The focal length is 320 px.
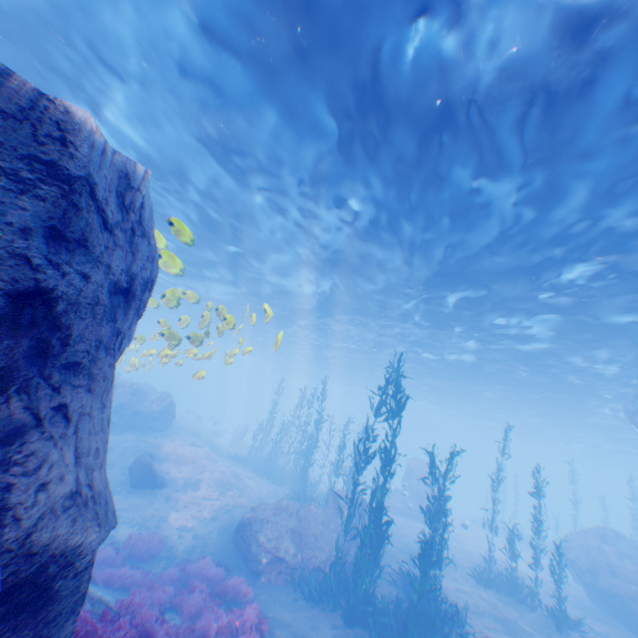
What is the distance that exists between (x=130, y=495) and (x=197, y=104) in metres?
17.4

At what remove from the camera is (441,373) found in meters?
31.0

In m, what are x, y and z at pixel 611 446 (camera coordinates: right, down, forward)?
(34.88, 15.15, 38.03)

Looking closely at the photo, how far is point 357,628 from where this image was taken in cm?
994

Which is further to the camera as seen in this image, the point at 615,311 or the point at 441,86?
the point at 615,311

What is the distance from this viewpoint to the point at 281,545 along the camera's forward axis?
12.4 m

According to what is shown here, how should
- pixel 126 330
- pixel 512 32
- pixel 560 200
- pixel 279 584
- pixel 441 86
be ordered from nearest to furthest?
pixel 126 330 → pixel 512 32 → pixel 441 86 → pixel 560 200 → pixel 279 584

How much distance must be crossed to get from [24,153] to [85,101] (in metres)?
12.6

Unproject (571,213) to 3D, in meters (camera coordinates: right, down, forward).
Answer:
(8.24, -3.43, 10.41)

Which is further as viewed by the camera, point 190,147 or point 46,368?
point 190,147

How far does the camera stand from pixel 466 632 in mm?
9344

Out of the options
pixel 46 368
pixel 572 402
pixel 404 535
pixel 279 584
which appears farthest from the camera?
pixel 572 402

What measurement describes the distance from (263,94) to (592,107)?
28.3 feet

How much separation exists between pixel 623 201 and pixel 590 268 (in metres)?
3.60

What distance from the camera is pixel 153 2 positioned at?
325 inches

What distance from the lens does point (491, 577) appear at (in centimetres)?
1459

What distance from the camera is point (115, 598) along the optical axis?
30.3ft

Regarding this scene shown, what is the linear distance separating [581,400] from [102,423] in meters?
33.5

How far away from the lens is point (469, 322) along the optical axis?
768 inches

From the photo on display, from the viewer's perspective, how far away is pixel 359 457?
1242 cm

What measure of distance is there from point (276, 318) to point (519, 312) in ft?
64.8

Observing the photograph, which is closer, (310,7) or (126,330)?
(126,330)

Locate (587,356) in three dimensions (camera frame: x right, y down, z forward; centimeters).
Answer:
(1607, 224, 1908)
